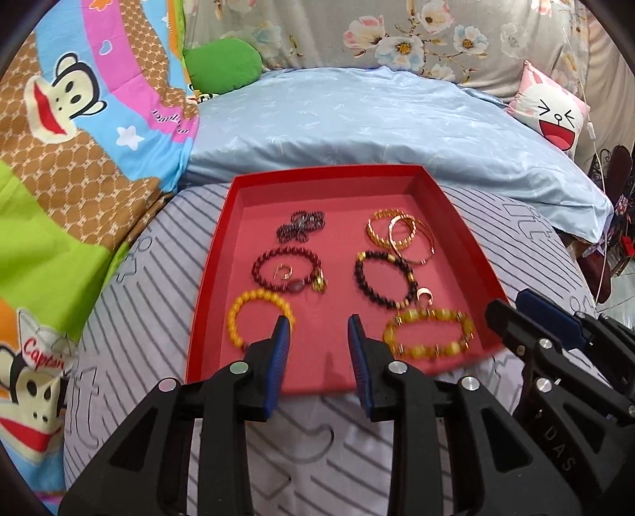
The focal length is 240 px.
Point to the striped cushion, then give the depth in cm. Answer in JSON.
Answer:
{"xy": [151, 286], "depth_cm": 23.3}

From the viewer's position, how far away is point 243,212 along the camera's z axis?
29.9cm

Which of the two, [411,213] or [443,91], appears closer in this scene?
[411,213]

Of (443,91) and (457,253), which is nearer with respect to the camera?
(457,253)

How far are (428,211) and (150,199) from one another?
405 mm

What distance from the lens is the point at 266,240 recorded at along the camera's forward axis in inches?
10.57

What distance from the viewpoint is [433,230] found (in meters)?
0.266

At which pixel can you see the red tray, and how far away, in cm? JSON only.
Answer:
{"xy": [456, 222], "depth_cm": 22.0}

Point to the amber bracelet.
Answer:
(429, 333)

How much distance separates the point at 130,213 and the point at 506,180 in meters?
0.641

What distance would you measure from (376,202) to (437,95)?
0.695 meters

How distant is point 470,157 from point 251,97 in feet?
2.043

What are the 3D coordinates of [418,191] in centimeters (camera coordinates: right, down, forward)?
(13.3, -8.7, 29.5)

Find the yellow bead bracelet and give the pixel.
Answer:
(258, 317)

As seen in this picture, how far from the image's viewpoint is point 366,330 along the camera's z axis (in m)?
0.196

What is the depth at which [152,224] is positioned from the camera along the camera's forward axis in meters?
0.302

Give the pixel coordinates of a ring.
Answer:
[424, 295]

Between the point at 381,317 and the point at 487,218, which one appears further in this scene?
the point at 487,218

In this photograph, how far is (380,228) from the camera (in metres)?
0.272

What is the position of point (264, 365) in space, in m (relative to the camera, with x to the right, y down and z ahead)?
(-0.019, 0.040, 0.082)

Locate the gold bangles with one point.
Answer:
(399, 235)

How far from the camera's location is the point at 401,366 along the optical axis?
7.5cm

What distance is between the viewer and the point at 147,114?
0.352 m
